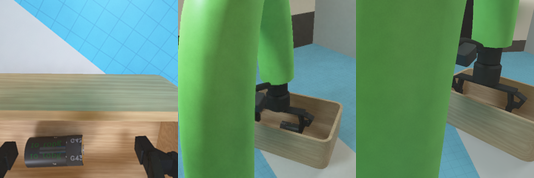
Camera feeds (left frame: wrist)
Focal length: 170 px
Query: Should the hand be moved left or right to match up with the battery? Use a full sentence.
Result: To reach the battery, the hand has to go left.
Query: Give the up/down error between the gripper's forward axis and the battery, measured in the wrist camera view. No need to be exact. Use a full sentence.
Result: According to the wrist camera, the battery sits relative to the claw's center line at 2 cm down.
